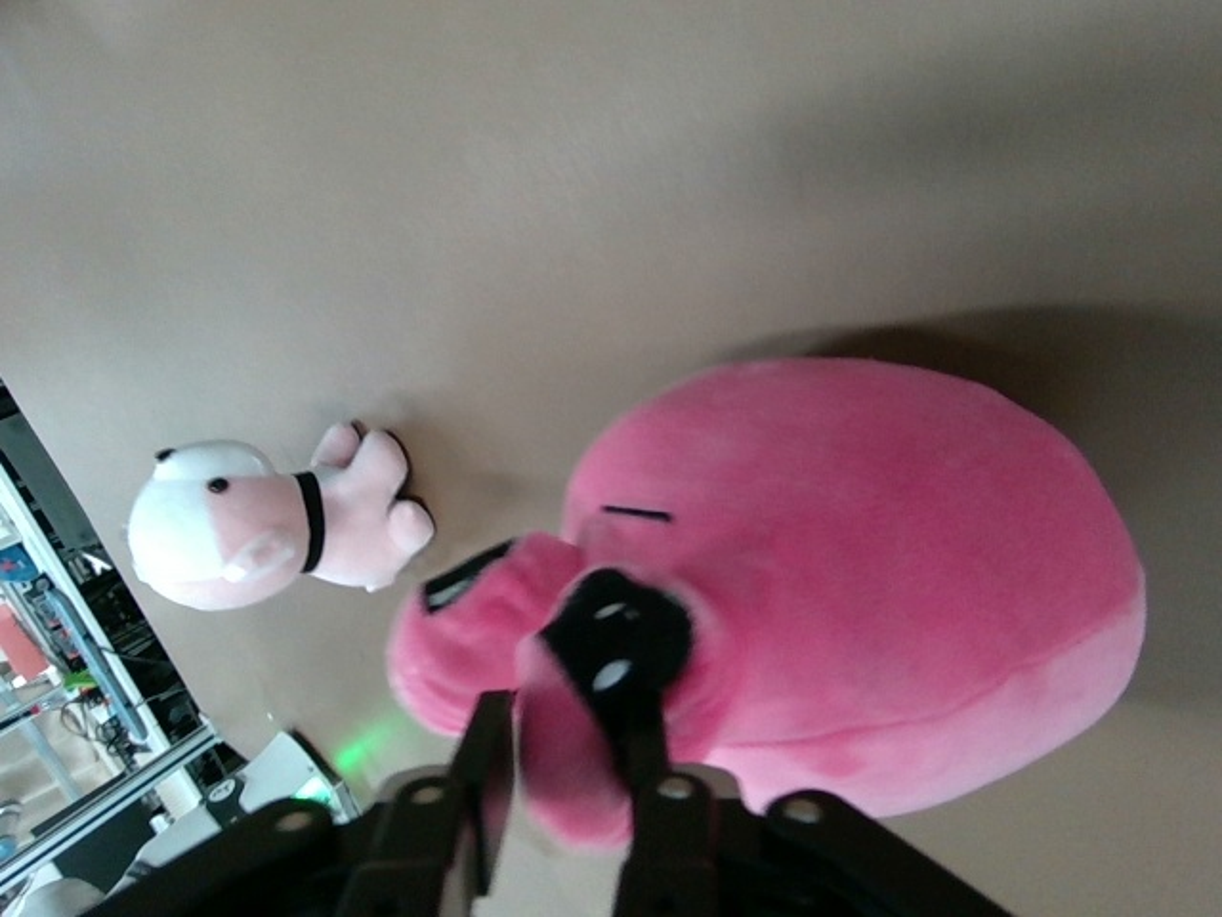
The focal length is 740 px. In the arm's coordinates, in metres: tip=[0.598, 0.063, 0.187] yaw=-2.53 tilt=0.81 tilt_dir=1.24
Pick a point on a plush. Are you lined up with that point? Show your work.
Plush: at (867, 577)
Going straight down, the gripper lands at: (891, 416)
Offset right in the image ≈ 0.036 m (measured parallel to the ground, though from here the point appears left of the landing spot)
Offset up in the image ≈ 0.015 m (measured parallel to the ground, though from here the point appears below the landing spot)
Image right, in the arm's axes = (cos(yaw), sin(yaw)) = (cos(-2.53), sin(-2.53)) = (-0.819, -0.574)
Image up, in the arm's axes = (-sin(yaw), cos(yaw)) = (0.574, -0.819)
Move = offset right × image right + offset up × image up = 0.036 × (-0.819, -0.574) + 0.015 × (0.574, -0.819) = (-0.021, -0.033) m
Target = tip + move = (0.598, 0.063) + (-0.021, -0.033) = (0.577, 0.030) m
Length of the move = √((-0.021)² + (-0.033)²) = 0.039 m
Lined up (within 0.02 m)? 0.039 ≥ 0.02, so no
